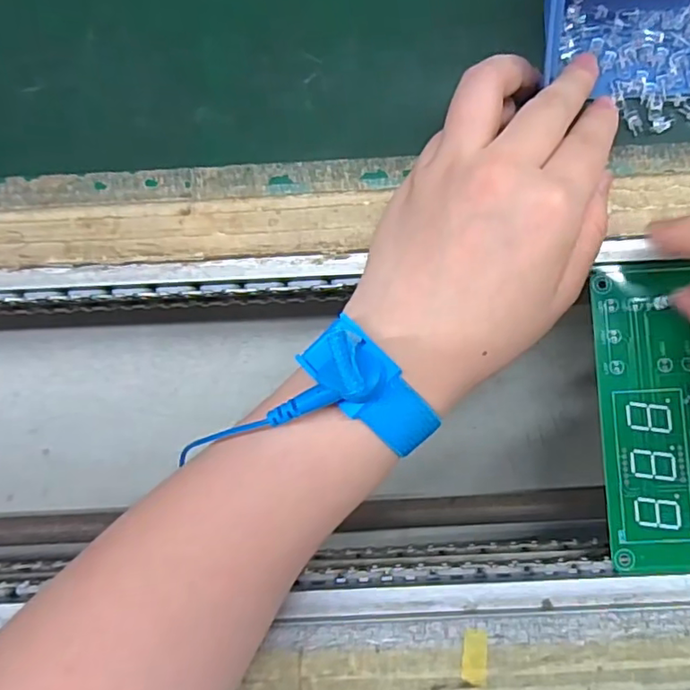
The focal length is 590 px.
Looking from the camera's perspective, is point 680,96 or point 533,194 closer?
point 533,194

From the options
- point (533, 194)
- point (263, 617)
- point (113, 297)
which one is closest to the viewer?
point (533, 194)

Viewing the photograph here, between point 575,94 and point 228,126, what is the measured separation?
0.479 feet

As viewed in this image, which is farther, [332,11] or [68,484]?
[68,484]

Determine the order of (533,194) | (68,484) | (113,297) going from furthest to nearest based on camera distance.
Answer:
(68,484) > (113,297) > (533,194)

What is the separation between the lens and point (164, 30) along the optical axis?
0.270 meters

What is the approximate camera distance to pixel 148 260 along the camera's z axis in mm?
259

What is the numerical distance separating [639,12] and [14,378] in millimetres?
404

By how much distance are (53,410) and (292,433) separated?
253 mm

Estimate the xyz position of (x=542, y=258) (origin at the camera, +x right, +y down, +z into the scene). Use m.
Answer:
(0.068, -0.030, 0.189)

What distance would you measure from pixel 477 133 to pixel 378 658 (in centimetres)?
20.1

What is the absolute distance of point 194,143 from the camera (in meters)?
0.258

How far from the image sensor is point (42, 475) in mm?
391

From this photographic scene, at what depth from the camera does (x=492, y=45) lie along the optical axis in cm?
24.5

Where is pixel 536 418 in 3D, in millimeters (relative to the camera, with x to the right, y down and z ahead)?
(116, 43, 340)

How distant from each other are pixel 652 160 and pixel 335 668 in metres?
0.239

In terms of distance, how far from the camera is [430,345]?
200 mm

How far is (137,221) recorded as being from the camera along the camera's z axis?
0.852ft

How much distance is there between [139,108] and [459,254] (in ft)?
0.536

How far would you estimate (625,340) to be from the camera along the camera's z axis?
0.233m

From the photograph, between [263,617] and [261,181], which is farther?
[261,181]

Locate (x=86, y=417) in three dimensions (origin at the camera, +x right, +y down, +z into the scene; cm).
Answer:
(-15.2, 4.1, 38.9)

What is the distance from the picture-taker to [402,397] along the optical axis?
199 millimetres
